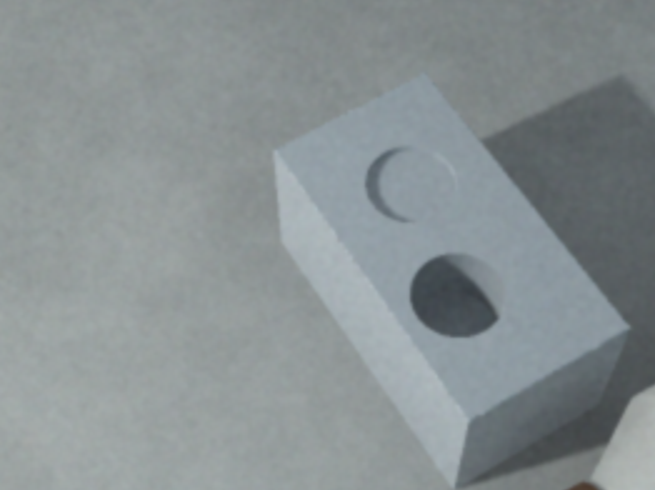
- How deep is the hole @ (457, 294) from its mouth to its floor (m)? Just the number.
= 0.024
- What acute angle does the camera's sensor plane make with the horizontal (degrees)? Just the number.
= 31
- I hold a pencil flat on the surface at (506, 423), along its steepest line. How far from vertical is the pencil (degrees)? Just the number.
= 0
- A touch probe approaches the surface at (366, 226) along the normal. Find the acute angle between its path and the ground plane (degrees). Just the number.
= 89
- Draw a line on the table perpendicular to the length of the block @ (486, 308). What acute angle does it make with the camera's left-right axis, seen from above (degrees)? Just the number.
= 30
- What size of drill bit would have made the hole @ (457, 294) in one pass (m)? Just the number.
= 0.029
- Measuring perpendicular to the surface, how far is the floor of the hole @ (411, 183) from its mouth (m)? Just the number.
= 0.003
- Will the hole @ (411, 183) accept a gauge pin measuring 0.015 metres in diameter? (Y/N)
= Y
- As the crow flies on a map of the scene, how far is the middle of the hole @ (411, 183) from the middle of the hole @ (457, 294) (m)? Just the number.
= 0.042
